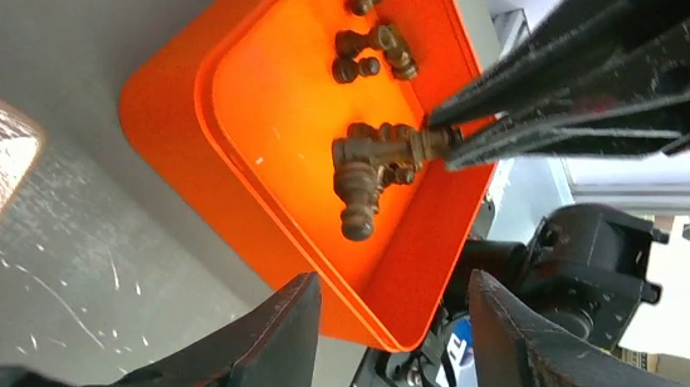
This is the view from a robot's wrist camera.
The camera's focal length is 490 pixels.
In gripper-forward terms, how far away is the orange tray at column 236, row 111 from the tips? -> About 11.1 centimeters
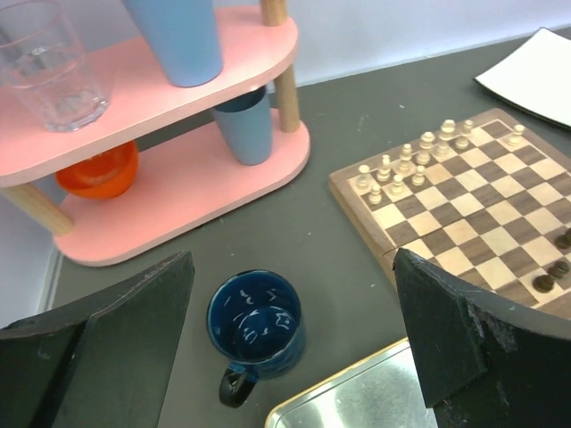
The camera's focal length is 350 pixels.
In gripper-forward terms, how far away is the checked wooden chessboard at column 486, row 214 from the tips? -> About 19.0 centimeters
